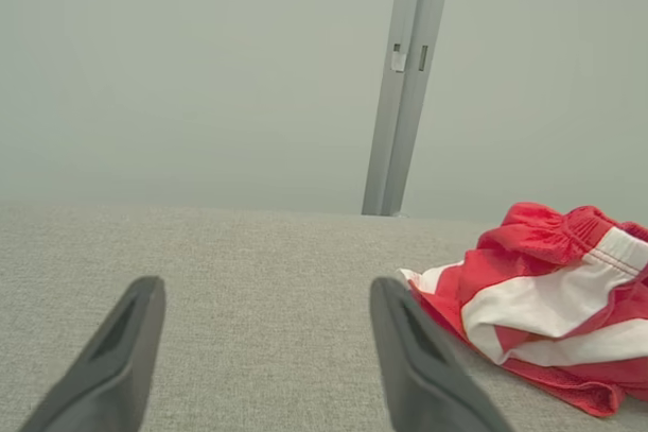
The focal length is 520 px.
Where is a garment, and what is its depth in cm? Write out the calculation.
Position in the image: (597, 305)
Opposite edges: (537, 383), (615, 223)
Size in pixels = √((615 − 537)² + (383 − 223)²) = 178 px
True size ≈ 9.7 cm
Distance = focal length × true size ÷ size in pixels = 520 × 9.7 ÷ 178 = 28.3 cm
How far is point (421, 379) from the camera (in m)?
0.079
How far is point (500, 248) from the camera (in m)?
0.314
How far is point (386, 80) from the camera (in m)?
0.756
